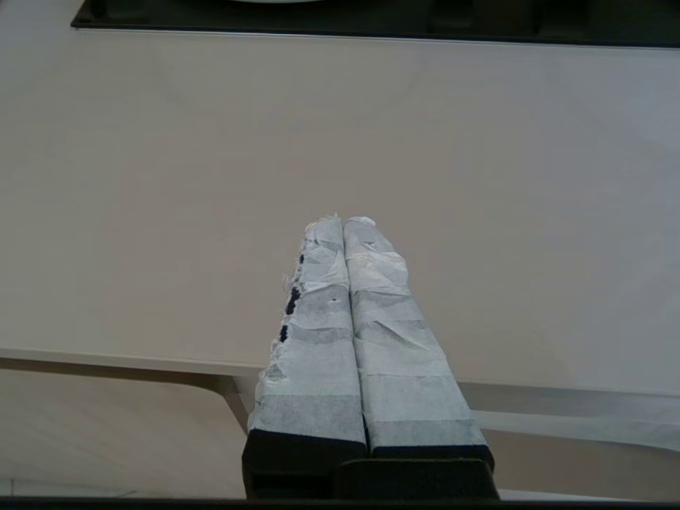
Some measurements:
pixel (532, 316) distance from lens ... 250 millimeters
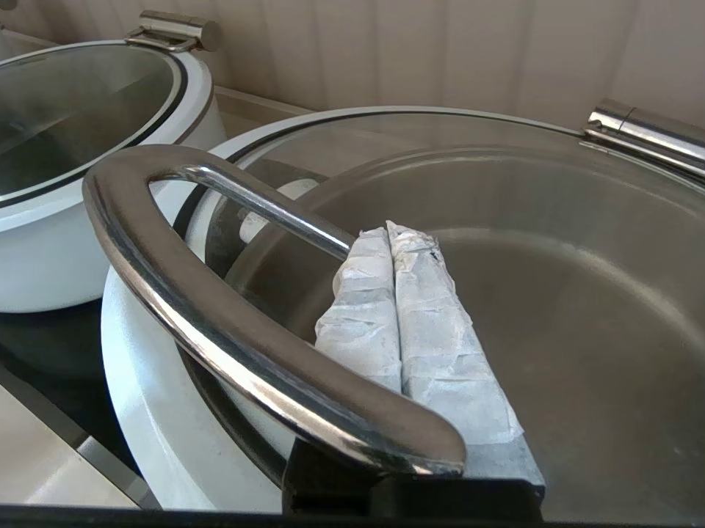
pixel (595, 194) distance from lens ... 291 millimeters
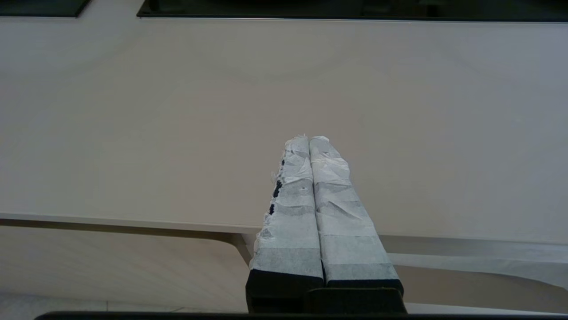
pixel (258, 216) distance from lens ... 232 millimeters
